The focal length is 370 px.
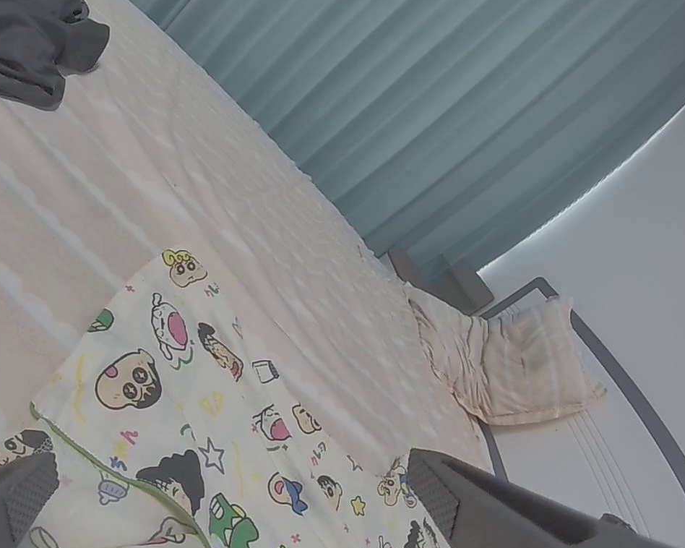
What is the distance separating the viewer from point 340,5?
1.24m

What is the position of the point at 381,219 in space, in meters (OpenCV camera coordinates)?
(0.170, -0.234, 1.650)

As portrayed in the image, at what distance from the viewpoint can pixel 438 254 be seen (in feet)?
5.79

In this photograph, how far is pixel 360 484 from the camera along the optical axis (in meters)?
0.38

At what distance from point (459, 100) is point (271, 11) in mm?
796

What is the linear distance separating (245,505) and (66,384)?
0.15 metres

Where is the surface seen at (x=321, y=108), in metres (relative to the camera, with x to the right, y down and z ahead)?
(-0.058, -0.647, 1.410)

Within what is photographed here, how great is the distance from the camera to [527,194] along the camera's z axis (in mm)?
1648

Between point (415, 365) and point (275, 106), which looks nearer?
point (415, 365)

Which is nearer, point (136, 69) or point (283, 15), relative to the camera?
point (136, 69)

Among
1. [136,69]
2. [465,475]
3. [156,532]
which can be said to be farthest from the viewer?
[136,69]

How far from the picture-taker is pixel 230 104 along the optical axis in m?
1.02

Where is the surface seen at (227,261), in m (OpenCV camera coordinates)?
(-0.135, -0.015, 0.429)

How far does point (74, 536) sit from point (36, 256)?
0.622 feet

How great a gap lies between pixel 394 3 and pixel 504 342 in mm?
1238

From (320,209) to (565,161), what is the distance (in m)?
1.21

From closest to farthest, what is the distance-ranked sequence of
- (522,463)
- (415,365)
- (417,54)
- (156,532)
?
1. (156,532)
2. (415,365)
3. (522,463)
4. (417,54)

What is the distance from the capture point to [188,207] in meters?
0.43

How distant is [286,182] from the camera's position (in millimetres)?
948

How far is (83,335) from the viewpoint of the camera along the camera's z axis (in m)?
0.21

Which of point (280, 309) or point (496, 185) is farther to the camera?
point (496, 185)

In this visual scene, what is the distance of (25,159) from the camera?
0.789ft

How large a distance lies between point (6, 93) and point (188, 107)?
46.2 centimetres
